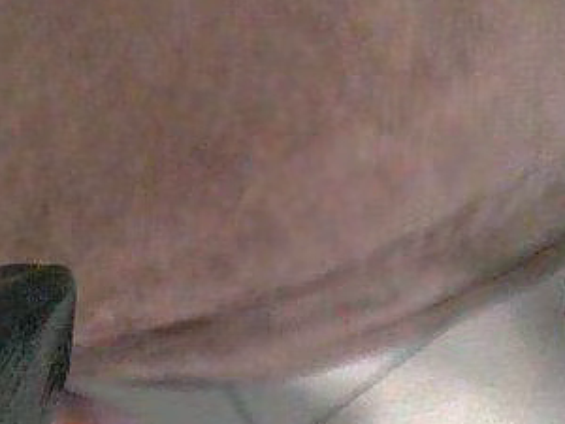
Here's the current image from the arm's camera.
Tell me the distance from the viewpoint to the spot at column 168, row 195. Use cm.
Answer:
about 27.8 cm
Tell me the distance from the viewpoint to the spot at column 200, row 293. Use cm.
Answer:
about 28.3 cm
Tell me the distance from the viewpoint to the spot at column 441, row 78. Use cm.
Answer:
about 26.6 cm
